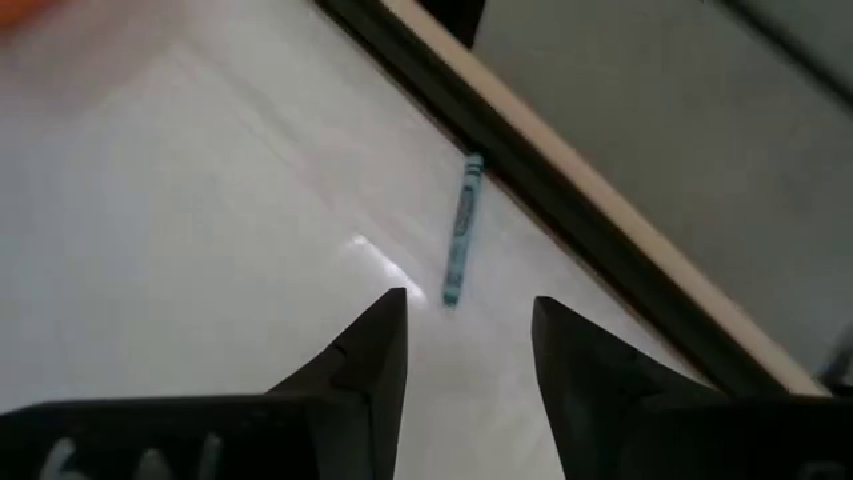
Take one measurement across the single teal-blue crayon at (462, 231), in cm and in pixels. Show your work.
Actual size ≈ 9.5 cm
Endpoints: (449, 306), (477, 154)
Apparent size = √((477 - 449)² + (306 - 154)²) = 155 px
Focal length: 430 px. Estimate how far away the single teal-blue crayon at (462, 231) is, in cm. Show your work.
Distance from the camera = focal length × actual size / apparent size = 430 × 9.5 / 155 = 26.4 cm
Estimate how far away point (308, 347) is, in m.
0.238
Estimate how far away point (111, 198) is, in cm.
25.4
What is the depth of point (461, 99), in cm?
26.2
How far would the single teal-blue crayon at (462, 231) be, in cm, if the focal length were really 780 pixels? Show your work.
Distance from the camera = focal length × actual size / apparent size = 780 × 9.5 / 155 = 47.8 cm
